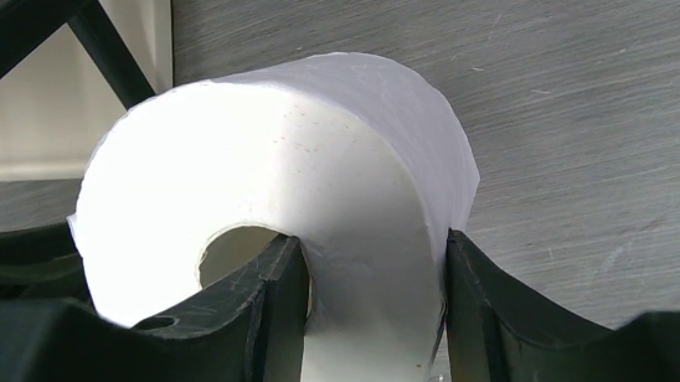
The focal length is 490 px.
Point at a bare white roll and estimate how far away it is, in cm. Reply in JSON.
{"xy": [338, 151], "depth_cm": 11.6}
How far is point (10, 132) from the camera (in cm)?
43.9
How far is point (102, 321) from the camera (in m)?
0.043
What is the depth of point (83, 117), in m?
0.416
